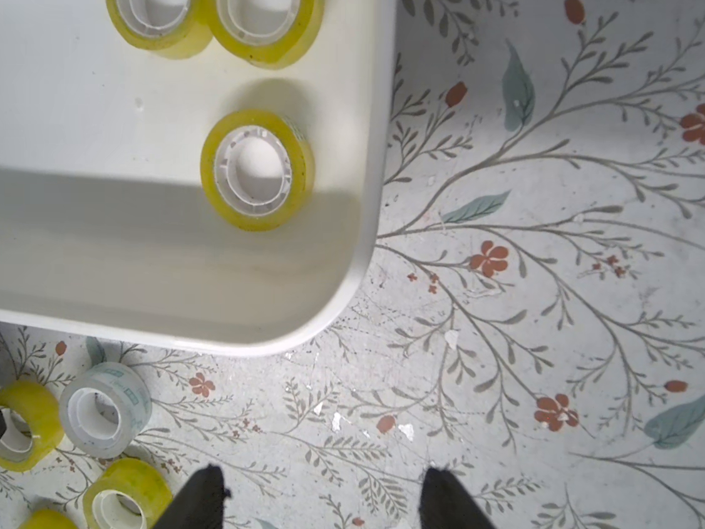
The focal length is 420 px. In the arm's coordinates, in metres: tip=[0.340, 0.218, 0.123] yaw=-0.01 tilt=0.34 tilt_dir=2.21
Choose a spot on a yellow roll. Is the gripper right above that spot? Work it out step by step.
Yellow roll: at (25, 404)
Where the gripper would land: (380, 315)
Error right in the image ≈ -0.205 m
Error up in the image ≈ -0.063 m
Image right, in the arm's axes = (cos(yaw), sin(yaw)) = (cos(-0.01), sin(-0.01)) = (1.000, -0.010)
Image up, in the arm's axes = (-sin(yaw), cos(yaw)) = (0.010, 1.000)
Move = error right · image right + error up · image up = -0.205 · (1.000, -0.010) + (-0.063) · (0.010, 1.000) = (-0.206, -0.061) m
New position = tip + move = (0.340, 0.218) + (-0.206, -0.061) = (0.134, 0.157) m
Length of the move = √((-0.206)² + (-0.061)²) = 0.215 m
Lined up (within 0.02 m)? 0.215 ≥ 0.02, so no
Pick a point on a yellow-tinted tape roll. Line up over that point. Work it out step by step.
Yellow-tinted tape roll: at (134, 482)
Where the gripper would land: (380, 315)
Error right in the image ≈ -0.140 m
Error up in the image ≈ -0.104 m
Image right, in the arm's axes = (cos(yaw), sin(yaw)) = (cos(-0.01), sin(-0.01)) = (1.000, -0.010)
Image up, in the arm's axes = (-sin(yaw), cos(yaw)) = (0.010, 1.000)
Move = error right · image right + error up · image up = -0.140 · (1.000, -0.010) + (-0.104) · (0.010, 1.000) = (-0.141, -0.103) m
New position = tip + move = (0.340, 0.218) + (-0.141, -0.103) = (0.199, 0.115) m
Length of the move = √((-0.141)² + (-0.103)²) = 0.175 m
Already lined up (within 0.02 m)? 0.175 ≥ 0.02, so no
